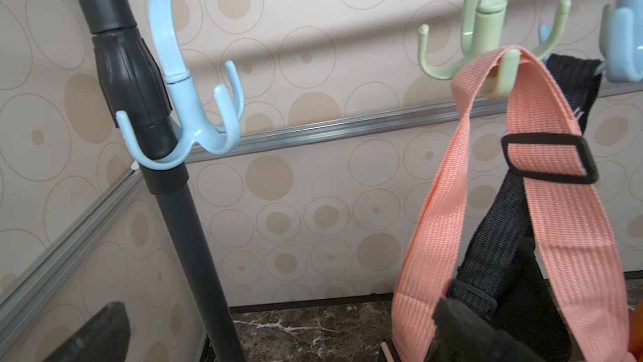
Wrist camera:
From the camera's angle, does the blue hook at [216, 137] head right if it's pushed away from the strap at [488, 263]? -> no
Trading the positions of the blue hook at [216, 137] and the strap at [488, 263], which of them, the blue hook at [216, 137] or the strap at [488, 263], moves to the right? -> the blue hook
